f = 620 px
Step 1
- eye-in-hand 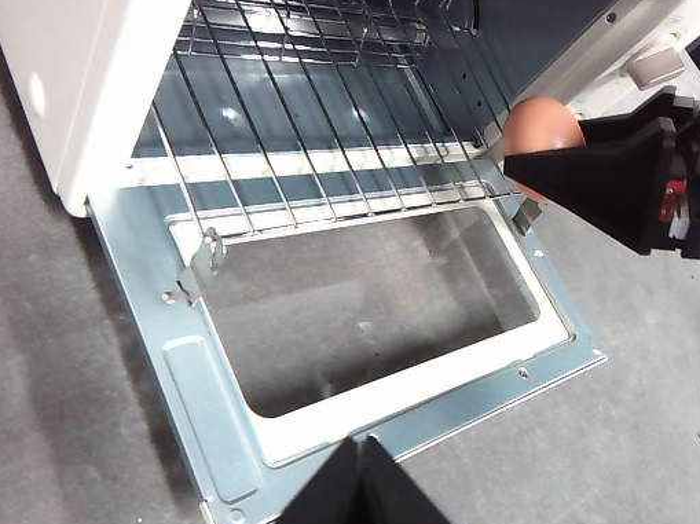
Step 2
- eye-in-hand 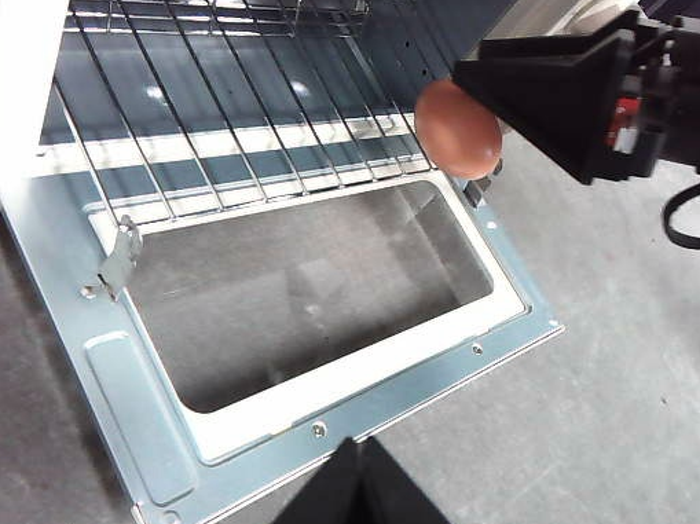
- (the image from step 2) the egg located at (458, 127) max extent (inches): 2
